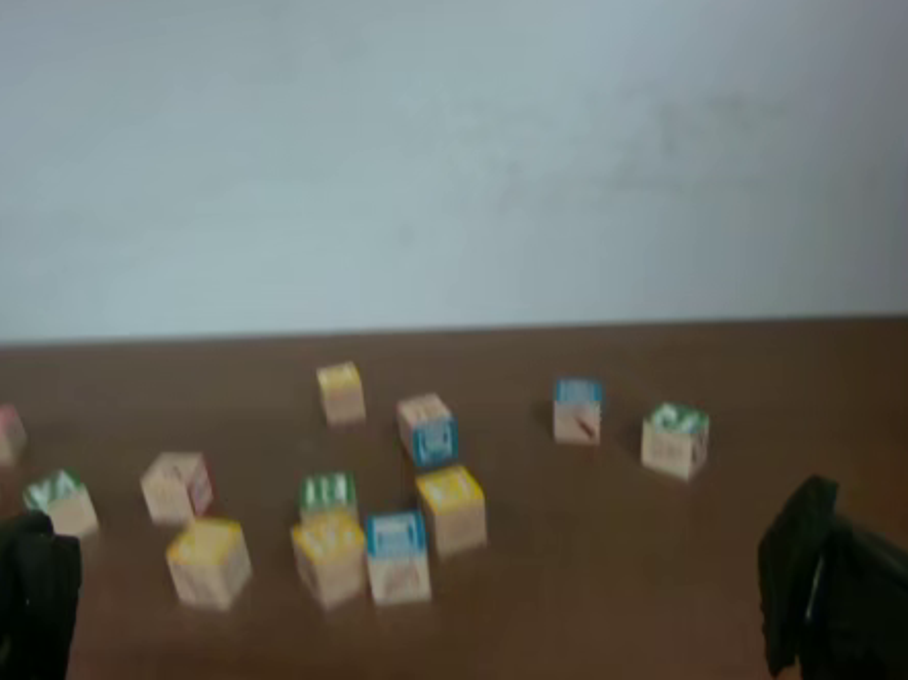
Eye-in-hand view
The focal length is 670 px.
Question: In the picture, is the wooden letter block located at (672,455) further left or further right than the green-edged block located at (60,485)?
Answer: right

Question: I need to know whether the wooden letter block located at (672,455) is too wide for fingers that open to 0.056 m. Is it? Return a boolean.
Answer: false

